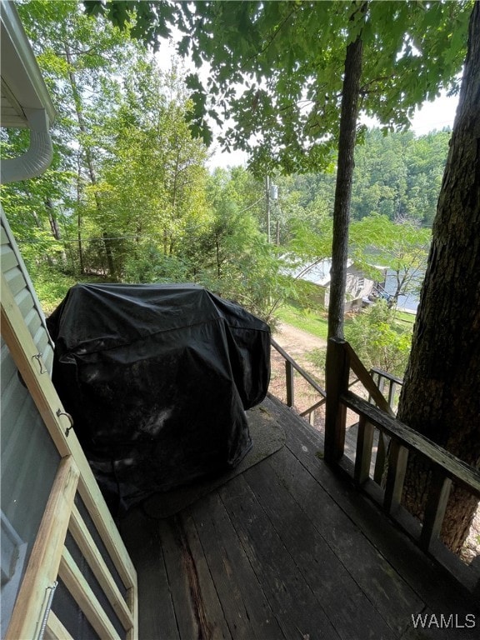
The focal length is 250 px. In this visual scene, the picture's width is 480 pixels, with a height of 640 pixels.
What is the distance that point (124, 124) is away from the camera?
7.32 m

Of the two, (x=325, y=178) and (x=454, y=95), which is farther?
(x=325, y=178)

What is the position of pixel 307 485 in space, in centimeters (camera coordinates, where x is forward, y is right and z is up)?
(181, 48, -118)

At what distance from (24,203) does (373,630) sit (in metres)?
8.31

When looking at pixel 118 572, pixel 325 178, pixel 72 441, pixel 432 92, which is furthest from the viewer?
pixel 325 178

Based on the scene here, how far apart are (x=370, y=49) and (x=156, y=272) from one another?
5.51 metres

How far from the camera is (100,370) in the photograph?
1429 mm

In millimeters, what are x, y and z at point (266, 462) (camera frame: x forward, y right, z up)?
(2016, 208, -1134)

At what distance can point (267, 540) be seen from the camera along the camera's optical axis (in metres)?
1.52

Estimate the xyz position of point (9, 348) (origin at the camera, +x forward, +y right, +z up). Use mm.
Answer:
(766, -694, -87)

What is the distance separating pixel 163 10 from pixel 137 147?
781cm

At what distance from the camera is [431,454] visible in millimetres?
1183

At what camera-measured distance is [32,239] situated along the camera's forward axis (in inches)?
240

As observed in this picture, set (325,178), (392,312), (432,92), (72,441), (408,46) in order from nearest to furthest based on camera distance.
(72,441)
(408,46)
(432,92)
(392,312)
(325,178)

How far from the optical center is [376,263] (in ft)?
22.3

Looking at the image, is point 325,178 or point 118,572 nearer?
point 118,572

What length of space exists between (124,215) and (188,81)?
733 centimetres

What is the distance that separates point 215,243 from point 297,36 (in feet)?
18.5

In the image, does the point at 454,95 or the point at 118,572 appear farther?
the point at 454,95

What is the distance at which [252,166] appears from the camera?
385 centimetres

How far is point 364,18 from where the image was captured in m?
1.32

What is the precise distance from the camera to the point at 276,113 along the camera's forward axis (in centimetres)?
319

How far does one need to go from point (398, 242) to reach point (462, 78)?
20.1 feet
